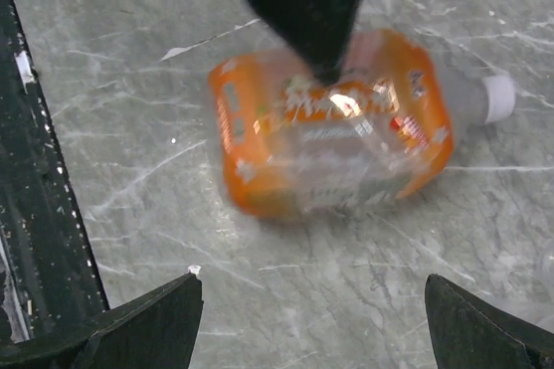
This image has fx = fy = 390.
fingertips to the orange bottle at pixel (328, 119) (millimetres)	122
